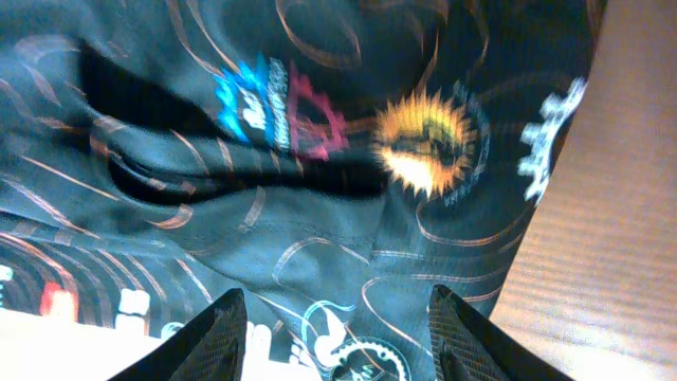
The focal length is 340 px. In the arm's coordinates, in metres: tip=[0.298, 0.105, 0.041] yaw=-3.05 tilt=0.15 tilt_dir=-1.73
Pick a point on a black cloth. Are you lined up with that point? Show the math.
Black cloth: at (198, 183)
Spot straight below the gripper: (331, 240)
Gap right in the image ≈ -0.053 m
Gap up in the image ≈ 0.023 m
Image right, in the arm's axes = (cos(yaw), sin(yaw)) = (cos(-3.05), sin(-3.05)) = (-0.996, -0.091)
Image up, in the arm's axes = (-sin(yaw), cos(yaw)) = (0.091, -0.996)
Move = gap right × image right + gap up × image up = -0.053 × (-0.996, -0.091) + 0.023 × (0.091, -0.996) = (0.055, -0.018) m
Goal = tip + move = (0.298, 0.105) + (0.055, -0.018) = (0.353, 0.087) m
Length of the move = √(0.055² + (-0.018)²) = 0.058 m
Lined up (within 0.02 m)? 0.058 ≥ 0.02, so no
